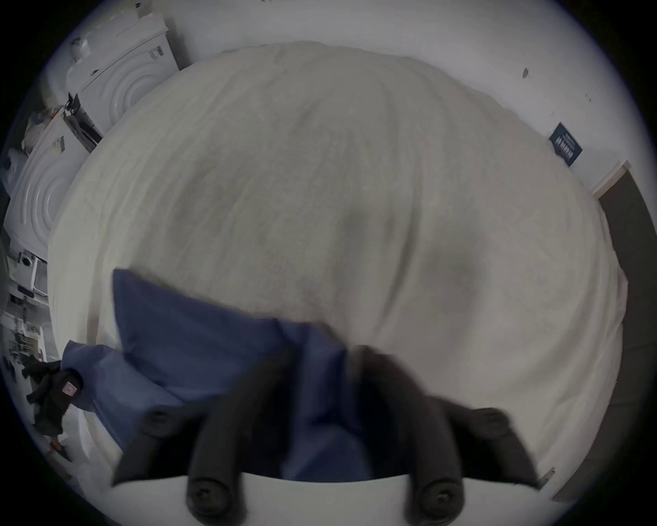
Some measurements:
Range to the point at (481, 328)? 109 millimetres
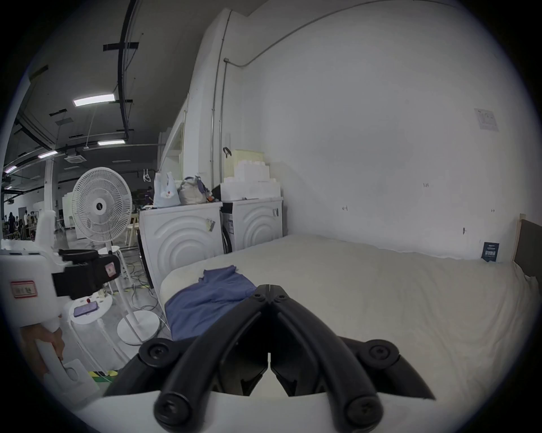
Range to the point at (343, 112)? 1087 millimetres
